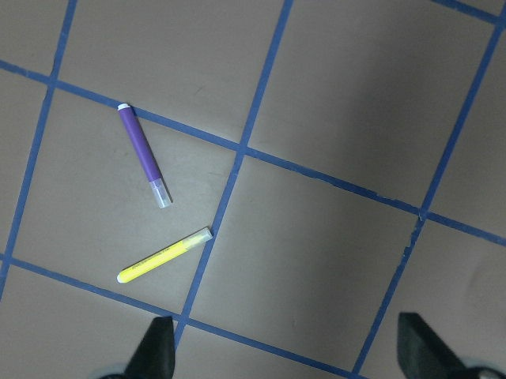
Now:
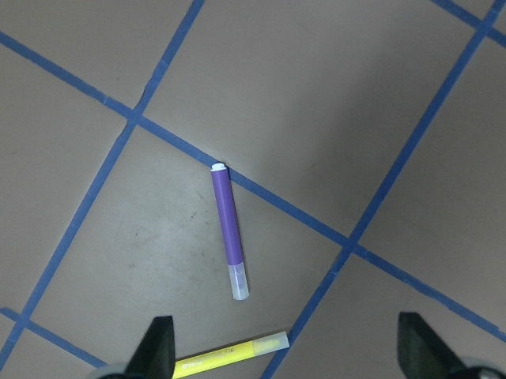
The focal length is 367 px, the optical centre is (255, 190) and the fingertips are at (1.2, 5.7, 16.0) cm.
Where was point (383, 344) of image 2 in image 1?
[287, 225]
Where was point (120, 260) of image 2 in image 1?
[69, 196]
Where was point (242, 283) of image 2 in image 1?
[163, 195]
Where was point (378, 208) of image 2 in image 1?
[256, 115]
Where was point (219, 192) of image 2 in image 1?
[127, 126]
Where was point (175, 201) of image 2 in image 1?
[99, 141]
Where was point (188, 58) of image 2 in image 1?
[81, 26]
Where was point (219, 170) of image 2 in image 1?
[123, 109]
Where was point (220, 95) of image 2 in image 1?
[112, 51]
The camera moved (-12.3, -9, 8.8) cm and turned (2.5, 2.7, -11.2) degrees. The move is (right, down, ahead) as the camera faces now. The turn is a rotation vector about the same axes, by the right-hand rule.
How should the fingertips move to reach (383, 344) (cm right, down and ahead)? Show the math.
Same point in image 1: (287, 225)
Lens distortion: small
With the camera's turn undone = (287, 225) rotated by (-2.5, -2.7, 11.2) degrees = (261, 245)
Parallax in x = 261 − 383 = -122 px
Pixels from centre = 261 − 255 = 6 px
Depth = (focal length × move right − pixels from centre × move ahead) / parallax = (367 × (-12.3) − 6 × 8.8) / (-122) = (-4514.1 − 52.8) / (-122) = -4566.9 / (-122) = 37.4 cm
Right of the camera = (x − centre x) × depth / focal length = (383 − 255) × 37.4 / 367 = 13.0 cm
Down from the camera = (y − centre y) × depth / focal length = (344 − 190) × 37.4 / 367 = 15.7 cm
From the fingertips = (right, down, depth) − fingertips = (13.0, 15.7, 37.4) − (1.2, 5.7, 16.0) = (11.8, 10.0, 21.4) cm
Between the fingers? no
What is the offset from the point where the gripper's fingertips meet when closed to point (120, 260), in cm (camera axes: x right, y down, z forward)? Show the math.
Same point in image 1: (69, 196)
Lens distortion: small
With the camera's turn undone = (69, 196) rotated by (-2.5, -2.7, 11.2) degrees = (48, 173)
Parallax in y = 173 − 260 = -87 px
Pixels from centre = 173 − 190 = -17 px
Depth = (focal length × move down − pixels from centre × move ahead) / parallax = (367 × (-9) − (-17) × 8.8) / (-87) = (-3303 − (-149.6)) / (-87) = -3153.4 / (-87) = 36.2 cm
Right of the camera = (x − centre x) × depth / focal length = (120 − 255) × 36.2 / 367 = -13.3 cm
Down from the camera = (y − centre y) × depth / focal length = (260 − 190) × 36.2 / 367 = 6.9 cm
From the fingertips = (right, down, depth) − fingertips = (-13.3, 6.9, 36.2) − (1.2, 5.7, 16.0) = (-14.5, 1.2, 20.2) cm
Between the fingers? no
